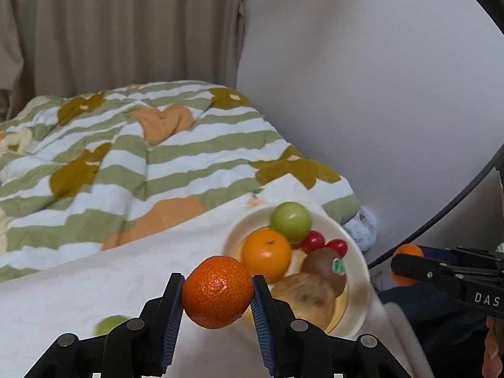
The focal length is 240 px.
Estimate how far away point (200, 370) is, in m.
0.205
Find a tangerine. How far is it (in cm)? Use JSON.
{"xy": [218, 291], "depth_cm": 9.5}
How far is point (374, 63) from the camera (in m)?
0.474
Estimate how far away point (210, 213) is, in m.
0.350
